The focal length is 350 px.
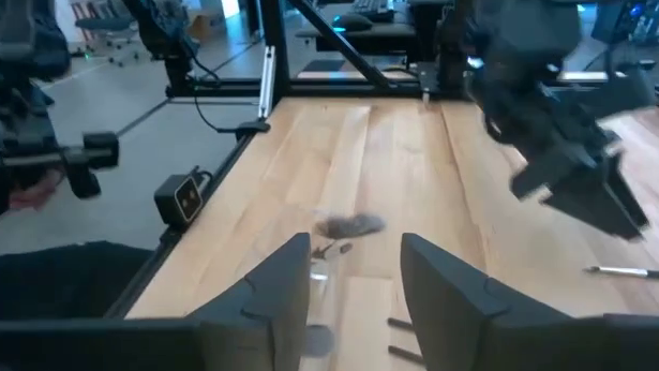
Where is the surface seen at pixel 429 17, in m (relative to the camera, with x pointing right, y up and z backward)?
(0.276, 0.464, -0.966)

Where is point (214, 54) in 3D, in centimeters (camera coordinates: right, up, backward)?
(-132.3, 151.4, -400.1)

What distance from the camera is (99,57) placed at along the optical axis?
14.793 feet

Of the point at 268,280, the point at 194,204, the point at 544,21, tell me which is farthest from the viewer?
the point at 194,204

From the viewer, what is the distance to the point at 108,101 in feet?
10.527

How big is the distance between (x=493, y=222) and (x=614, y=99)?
165 millimetres

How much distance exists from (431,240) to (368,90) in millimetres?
440

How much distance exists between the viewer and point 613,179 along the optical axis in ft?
1.021

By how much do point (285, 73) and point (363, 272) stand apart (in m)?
0.526

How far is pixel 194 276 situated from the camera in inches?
13.94

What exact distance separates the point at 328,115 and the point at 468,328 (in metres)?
0.632

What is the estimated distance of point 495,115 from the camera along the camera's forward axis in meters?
0.346

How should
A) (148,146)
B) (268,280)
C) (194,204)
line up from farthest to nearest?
(148,146) → (194,204) → (268,280)

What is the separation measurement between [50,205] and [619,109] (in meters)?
2.370

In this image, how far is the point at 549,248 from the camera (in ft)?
1.189

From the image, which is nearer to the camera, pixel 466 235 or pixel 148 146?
pixel 466 235

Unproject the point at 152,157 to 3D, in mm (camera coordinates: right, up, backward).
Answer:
(-1160, 186, -2263)

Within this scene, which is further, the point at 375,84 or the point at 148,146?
the point at 148,146

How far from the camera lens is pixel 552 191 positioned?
0.312 meters

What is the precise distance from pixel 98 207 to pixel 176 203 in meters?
1.800

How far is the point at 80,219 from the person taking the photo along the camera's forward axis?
5.752 ft

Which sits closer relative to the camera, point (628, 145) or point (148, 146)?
point (628, 145)

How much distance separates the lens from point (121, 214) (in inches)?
69.39
